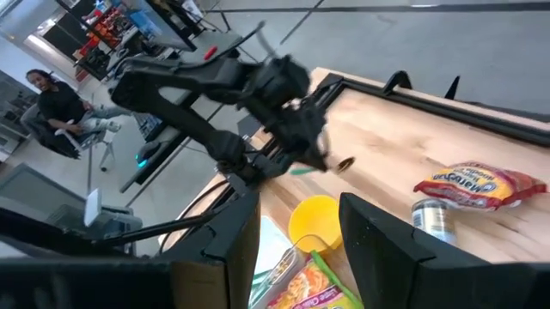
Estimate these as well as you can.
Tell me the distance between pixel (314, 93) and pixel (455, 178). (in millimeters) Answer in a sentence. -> The vector from pixel (314, 93) to pixel (455, 178) has a length of 498 mm.
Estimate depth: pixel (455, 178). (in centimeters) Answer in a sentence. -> Pixel (455, 178) has a depth from the camera of 43.6 cm.
